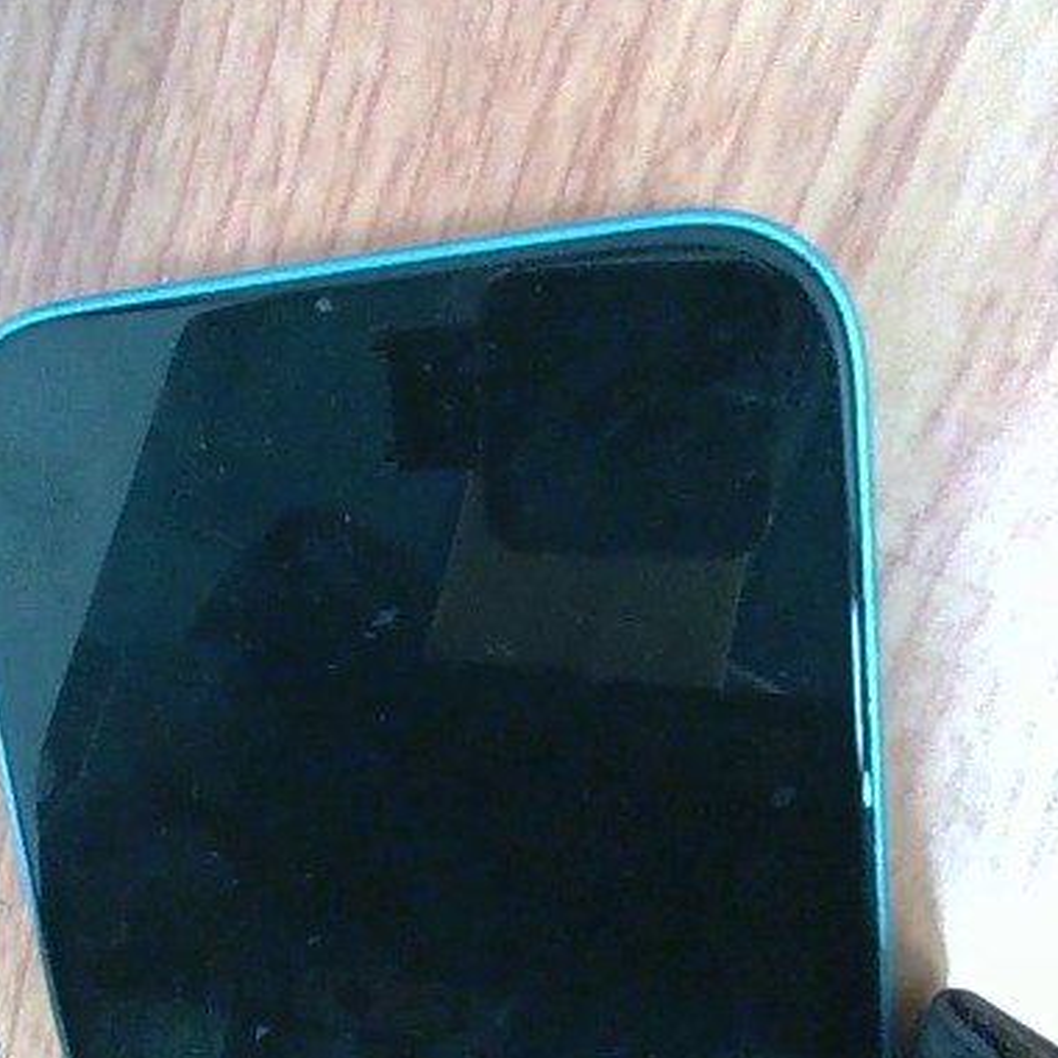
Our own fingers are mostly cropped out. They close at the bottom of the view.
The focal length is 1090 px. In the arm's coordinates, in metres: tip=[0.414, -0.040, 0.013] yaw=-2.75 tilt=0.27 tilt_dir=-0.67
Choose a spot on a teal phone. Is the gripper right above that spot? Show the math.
Teal phone: at (455, 744)
Where the gripper would land: (455, 1022)
Error right in the image ~ 0.000 m
Error up in the image ~ 0.026 m
Image right, in the arm's axes = (cos(yaw), sin(yaw)) = (cos(-2.75), sin(-2.75)) = (-0.924, -0.382)
Image up, in the arm's axes = (-sin(yaw), cos(yaw)) = (0.382, -0.924)
Move = error right * image right + error up * image up = 0.000 * (-0.924, -0.382) + 0.026 * (0.382, -0.924) = (0.010, -0.024) m
New position = tip + move = (0.414, -0.040) + (0.010, -0.024) = (0.424, -0.064) m
Distance to move = sqrt(0.010**2 + (-0.024)**2) = 0.026 m
Lined up (within 0.02 m)? 0.026 >= 0.02, so no
